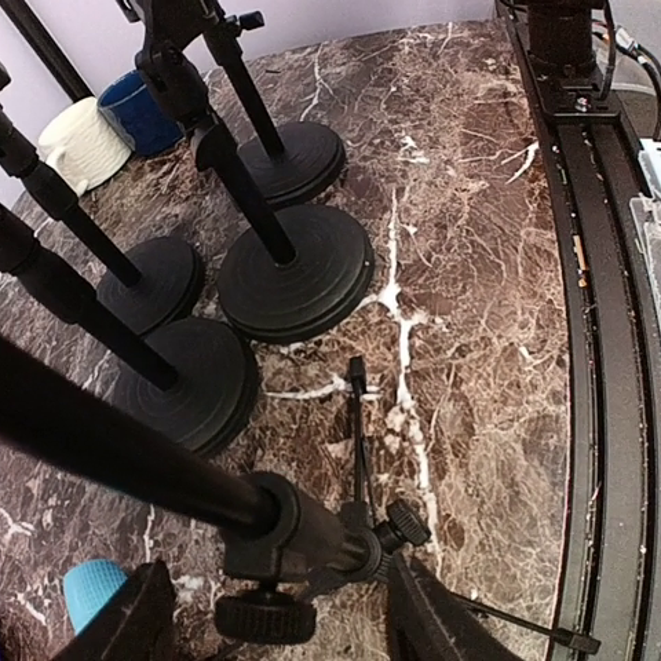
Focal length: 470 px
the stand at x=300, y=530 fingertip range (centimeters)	1.5
